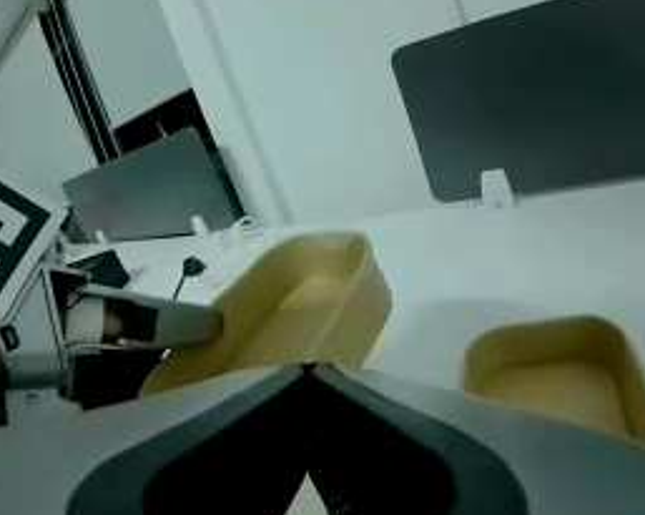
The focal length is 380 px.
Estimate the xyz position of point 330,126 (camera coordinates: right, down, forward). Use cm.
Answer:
(1.6, -24.7, 68.6)

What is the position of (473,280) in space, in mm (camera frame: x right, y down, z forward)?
(167, 28, 411)

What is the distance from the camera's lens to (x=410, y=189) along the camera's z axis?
2.261 feet

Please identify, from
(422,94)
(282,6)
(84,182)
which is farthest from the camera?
(84,182)

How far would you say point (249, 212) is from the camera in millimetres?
862

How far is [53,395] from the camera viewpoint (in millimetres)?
164

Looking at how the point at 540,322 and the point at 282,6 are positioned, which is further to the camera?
the point at 282,6

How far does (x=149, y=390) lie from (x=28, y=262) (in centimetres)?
11.3

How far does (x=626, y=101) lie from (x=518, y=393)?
36.3 centimetres

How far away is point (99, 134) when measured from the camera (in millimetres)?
1289

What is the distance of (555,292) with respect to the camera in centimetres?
34.4

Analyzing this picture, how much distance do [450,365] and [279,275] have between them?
17.1 centimetres

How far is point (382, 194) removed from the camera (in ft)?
2.37

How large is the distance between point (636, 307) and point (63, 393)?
1.384ft

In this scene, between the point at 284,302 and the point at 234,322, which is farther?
the point at 284,302

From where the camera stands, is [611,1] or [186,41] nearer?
[611,1]

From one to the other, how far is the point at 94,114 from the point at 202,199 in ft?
2.82

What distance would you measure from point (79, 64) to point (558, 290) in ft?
5.24

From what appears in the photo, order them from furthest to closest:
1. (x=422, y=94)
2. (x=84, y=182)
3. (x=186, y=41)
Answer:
(x=84, y=182), (x=186, y=41), (x=422, y=94)

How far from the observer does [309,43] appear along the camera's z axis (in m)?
0.61

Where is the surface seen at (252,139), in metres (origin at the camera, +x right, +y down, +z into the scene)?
(-0.149, -0.248, 0.761)

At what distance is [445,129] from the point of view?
1.587ft

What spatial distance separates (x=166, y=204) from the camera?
0.89 m
